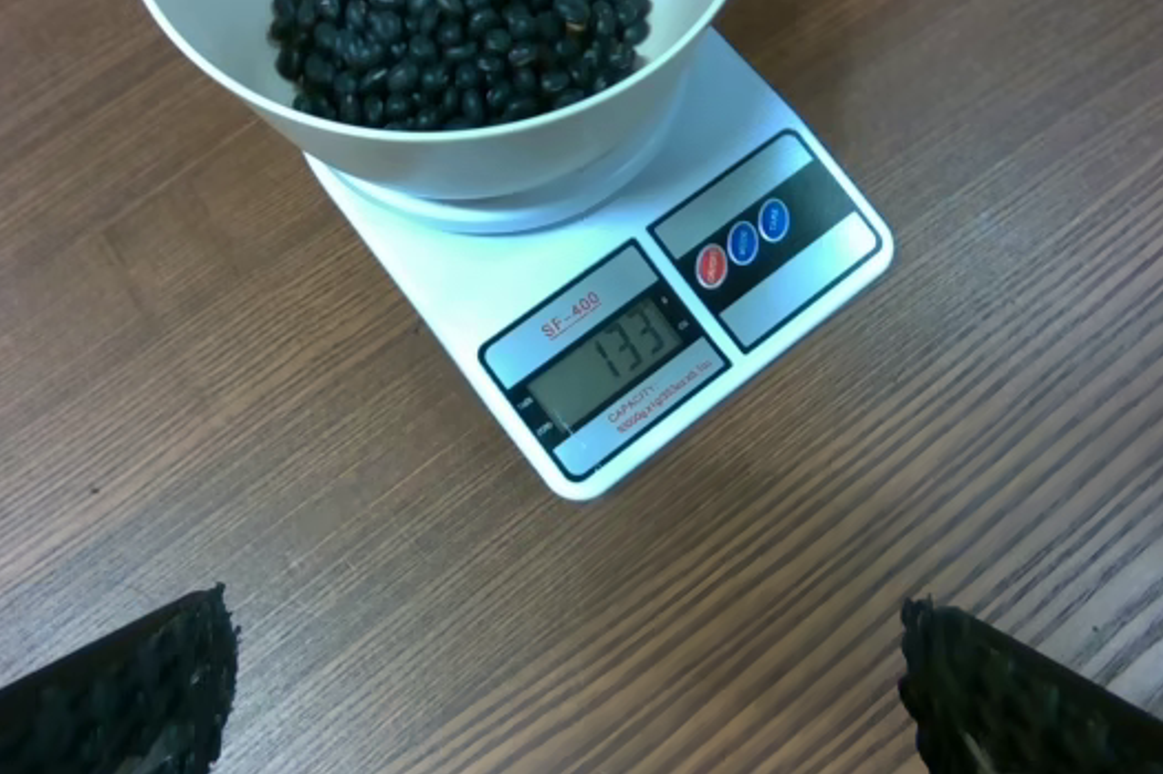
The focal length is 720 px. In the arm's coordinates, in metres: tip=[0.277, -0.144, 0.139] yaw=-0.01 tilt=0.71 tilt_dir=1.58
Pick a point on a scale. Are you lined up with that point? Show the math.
Scale: at (615, 290)
Where the gripper would land if it went straight down: (588, 595)
Error right in the image ≈ 0.009 m
Error up in the image ≈ 0.100 m
Image right, in the arm's axes = (cos(yaw), sin(yaw)) = (cos(-0.01), sin(-0.01)) = (1.000, -0.010)
Image up, in the arm's axes = (-sin(yaw), cos(yaw)) = (0.010, 1.000)
Move = error right × image right + error up × image up = 0.009 × (1.000, -0.010) + 0.100 × (0.010, 1.000) = (0.010, 0.100) m
New position = tip + move = (0.277, -0.144) + (0.010, 0.100) = (0.287, -0.044) m
Distance to move = √(0.010² + 0.100²) = 0.100 m
Lined up (within 0.02 m)? 0.100 ≥ 0.02, so no
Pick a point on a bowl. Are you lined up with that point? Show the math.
Bowl: at (483, 162)
Where the gripper would land if it went straight down: (588, 595)
Error right in the image ≈ -0.027 m
Error up in the image ≈ 0.108 m
Image right, in the arm's axes = (cos(yaw), sin(yaw)) = (cos(-0.01), sin(-0.01)) = (1.000, -0.010)
Image up, in the arm's axes = (-sin(yaw), cos(yaw)) = (0.010, 1.000)
Move = error right × image right + error up × image up = -0.027 × (1.000, -0.010) + 0.108 × (0.010, 1.000) = (-0.026, 0.108) m
New position = tip + move = (0.277, -0.144) + (-0.026, 0.108) = (0.251, -0.036) m
Distance to move = √((-0.026)² + 0.108²) = 0.111 m
Lined up (within 0.02 m)? 0.111 ≥ 0.02, so no
